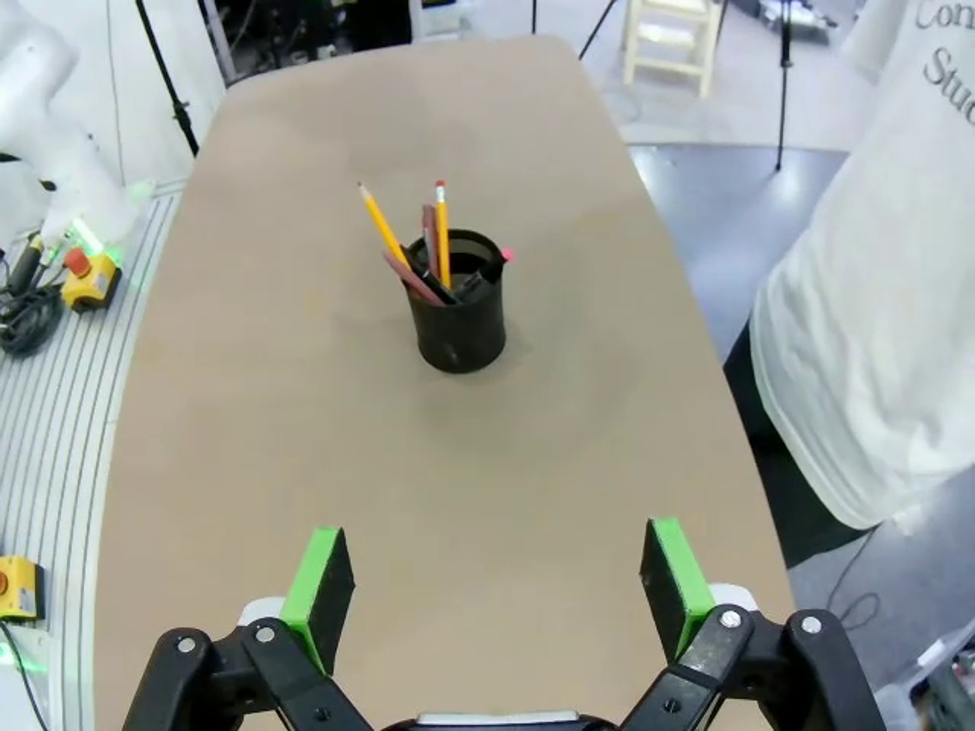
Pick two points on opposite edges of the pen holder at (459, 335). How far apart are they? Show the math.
Physical size ≈ 12.4 cm
Edge pixels: (452, 229), (458, 372)
Apparent size = √((458 − 452)² + (372 − 229)²) = 143 px
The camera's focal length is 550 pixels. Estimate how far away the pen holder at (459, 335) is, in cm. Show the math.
Distance = focal length × physical size / apparent size = 550 × 12.4 / 143 = 47.7 cm
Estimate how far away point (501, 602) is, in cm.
39.1
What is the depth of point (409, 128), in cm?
69.6
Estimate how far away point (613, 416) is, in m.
0.466
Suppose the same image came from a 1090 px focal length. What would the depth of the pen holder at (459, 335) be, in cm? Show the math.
Distance = focal length × physical size / apparent size = 1090 × 12.4 / 143 = 94.5 cm
